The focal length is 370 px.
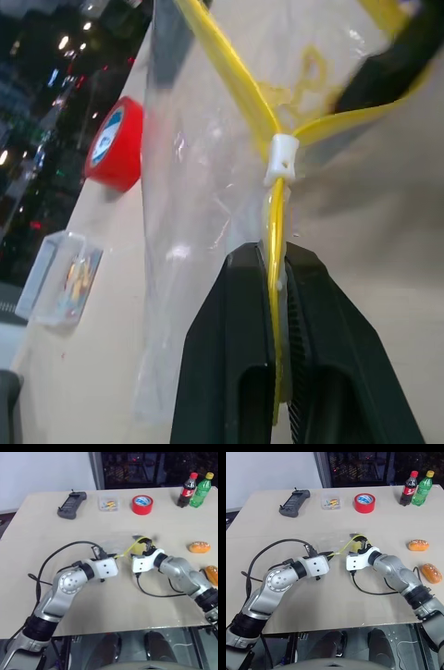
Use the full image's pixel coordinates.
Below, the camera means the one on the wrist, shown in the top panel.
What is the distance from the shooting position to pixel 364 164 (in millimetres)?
167

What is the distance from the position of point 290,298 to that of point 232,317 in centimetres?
1.4

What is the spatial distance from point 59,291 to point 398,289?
1.344ft

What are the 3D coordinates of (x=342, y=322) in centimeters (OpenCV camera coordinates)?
(2.2, 1.8, 6.5)

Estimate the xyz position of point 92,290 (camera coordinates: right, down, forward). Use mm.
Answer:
(-139, 74, 394)

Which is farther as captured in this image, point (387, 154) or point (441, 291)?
point (387, 154)

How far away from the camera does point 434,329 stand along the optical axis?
4.70 inches

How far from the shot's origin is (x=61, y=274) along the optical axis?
1.520ft

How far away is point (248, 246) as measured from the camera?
3.38 inches

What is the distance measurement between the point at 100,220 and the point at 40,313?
138mm

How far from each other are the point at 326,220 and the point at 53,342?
1.234 feet

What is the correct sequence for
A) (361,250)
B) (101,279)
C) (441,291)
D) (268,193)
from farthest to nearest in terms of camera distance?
(101,279)
(361,250)
(441,291)
(268,193)

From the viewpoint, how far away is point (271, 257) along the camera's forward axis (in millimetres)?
79

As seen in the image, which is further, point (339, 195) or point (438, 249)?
point (339, 195)

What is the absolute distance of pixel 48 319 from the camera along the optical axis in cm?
42.0

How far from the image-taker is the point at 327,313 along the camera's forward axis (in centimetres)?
6.7

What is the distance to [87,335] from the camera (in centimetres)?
35.8

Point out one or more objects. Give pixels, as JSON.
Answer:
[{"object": "clear plastic bag", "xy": [213, 167]}]
